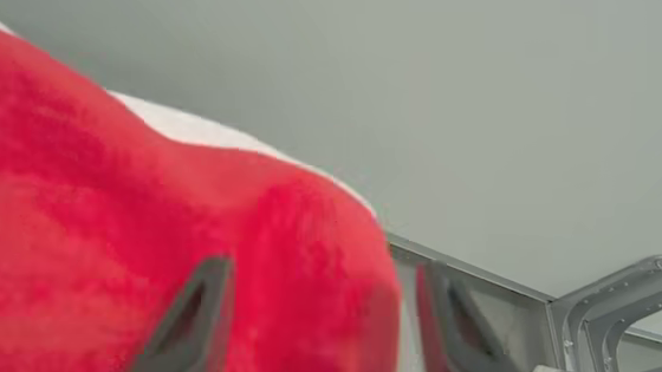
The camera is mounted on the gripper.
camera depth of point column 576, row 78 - 54.0 centimeters
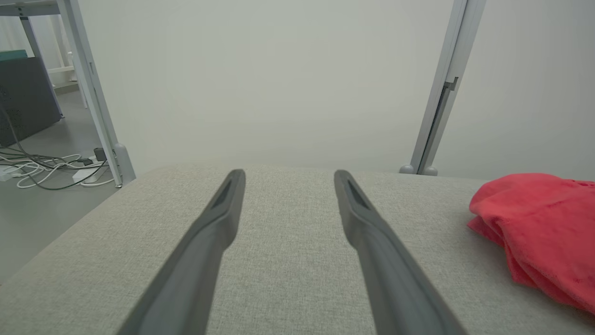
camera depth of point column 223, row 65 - 63.9 centimeters
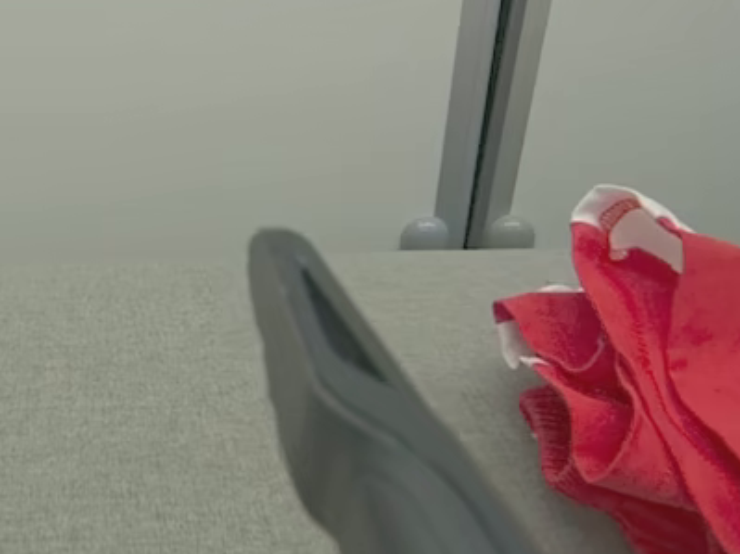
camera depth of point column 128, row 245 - 76.3 centimeters
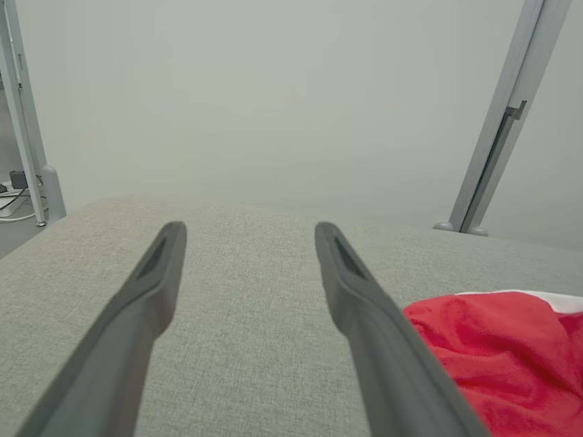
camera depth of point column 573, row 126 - 64.3 centimeters
